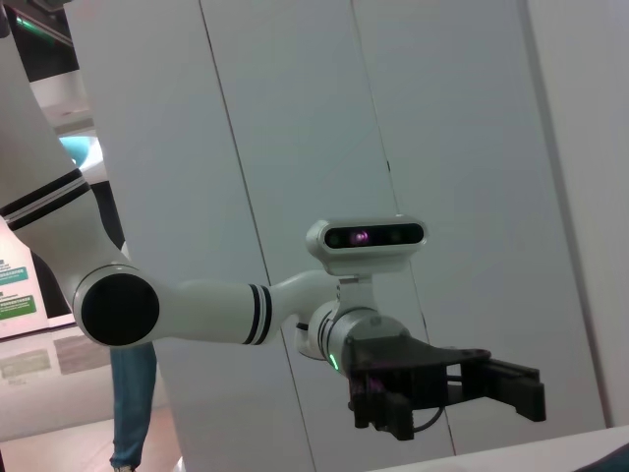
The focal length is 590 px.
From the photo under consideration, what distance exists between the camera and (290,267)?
158.2 centimetres

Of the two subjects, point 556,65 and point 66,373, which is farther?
point 66,373

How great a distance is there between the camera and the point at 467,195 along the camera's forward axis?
1484 millimetres

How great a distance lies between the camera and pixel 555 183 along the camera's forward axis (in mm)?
1440

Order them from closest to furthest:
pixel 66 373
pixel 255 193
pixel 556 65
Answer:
1. pixel 556 65
2. pixel 255 193
3. pixel 66 373

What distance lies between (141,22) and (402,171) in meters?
0.802

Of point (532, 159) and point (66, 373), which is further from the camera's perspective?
point (66, 373)

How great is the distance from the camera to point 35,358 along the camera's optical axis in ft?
14.056

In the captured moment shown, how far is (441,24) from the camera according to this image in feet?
4.780

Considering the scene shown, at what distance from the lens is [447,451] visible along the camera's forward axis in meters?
1.541

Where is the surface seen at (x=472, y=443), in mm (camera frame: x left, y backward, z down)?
(-384, -1526, 522)

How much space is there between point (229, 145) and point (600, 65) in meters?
0.901

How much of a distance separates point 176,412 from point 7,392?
3063 millimetres

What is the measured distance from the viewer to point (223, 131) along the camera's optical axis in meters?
1.583

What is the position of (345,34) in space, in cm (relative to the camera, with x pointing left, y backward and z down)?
(-6.1, -150.2, -51.2)

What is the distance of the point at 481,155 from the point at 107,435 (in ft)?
9.406

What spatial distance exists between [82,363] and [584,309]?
3702 millimetres

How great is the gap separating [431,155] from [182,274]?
0.742 metres

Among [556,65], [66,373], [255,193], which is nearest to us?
[556,65]

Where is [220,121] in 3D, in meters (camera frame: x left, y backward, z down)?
(0.267, -1.582, -0.312)

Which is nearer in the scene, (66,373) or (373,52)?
(373,52)

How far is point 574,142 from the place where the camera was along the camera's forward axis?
1302 mm

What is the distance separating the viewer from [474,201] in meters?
1.482
